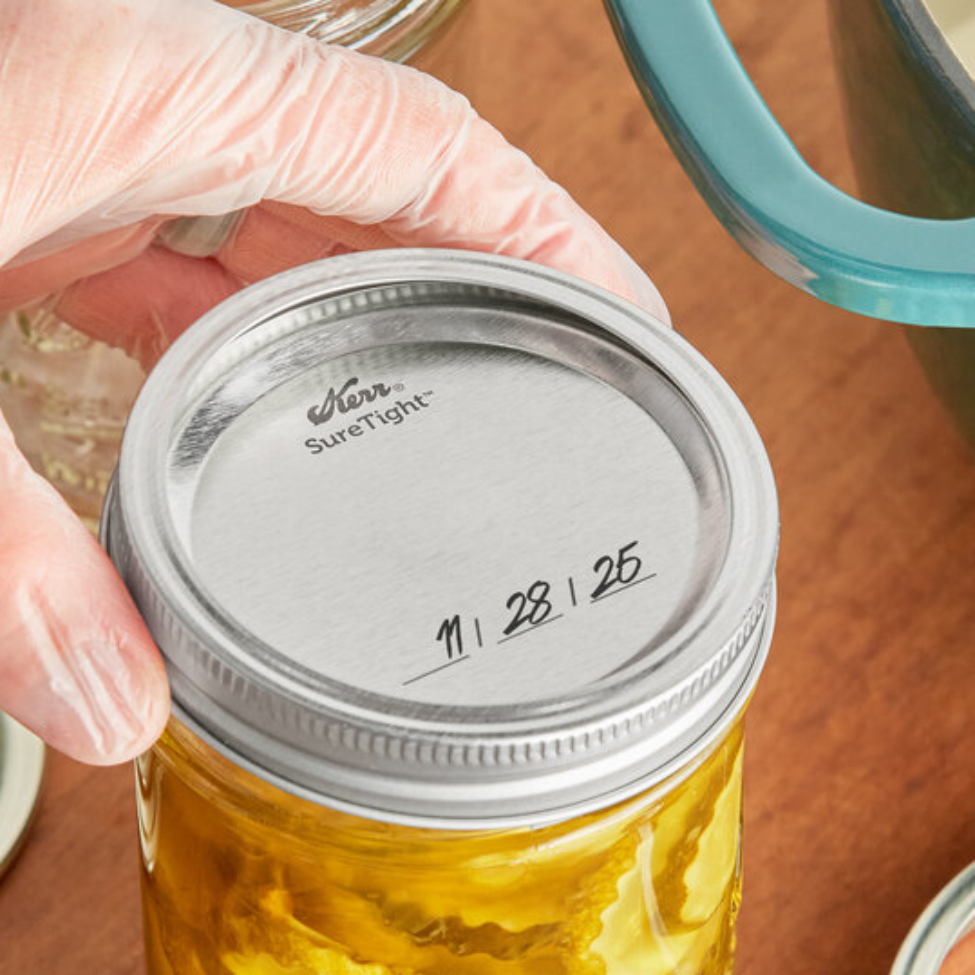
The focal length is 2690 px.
How far off is the lid rim at (400, 717) from whoever took this picture?
a. 346 millimetres
b. 1486 millimetres
c. 167 millimetres
d. 717 millimetres
-> a
Where along the depth axis is the surface at (532, 581), counting from the camera?
a. 736 millimetres
b. 367 millimetres
-> b
Between the surface at (223, 120) and the surface at (427, 585), which is further from where the shot was taken?
a. the surface at (427, 585)
b. the surface at (223, 120)
-> b
Report the depth value at the surface at (413, 335).
a. 396 millimetres
b. 216 millimetres
-> a
Determine the distance from the lid rim at (400, 717) to the surface at (413, 335).
a. 148 millimetres
b. 36 millimetres
c. 73 millimetres
d. 301 millimetres
-> c
